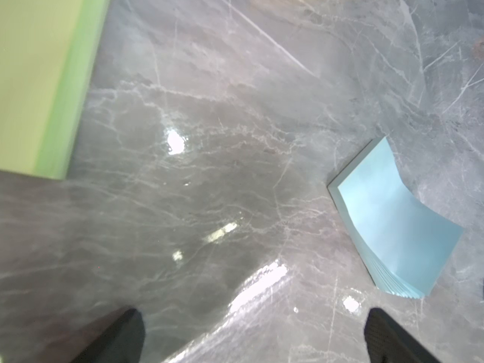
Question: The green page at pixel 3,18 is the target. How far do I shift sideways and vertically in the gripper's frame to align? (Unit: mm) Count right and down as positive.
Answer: (-66, -93)

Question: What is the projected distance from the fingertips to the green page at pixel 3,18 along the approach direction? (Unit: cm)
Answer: 1.5

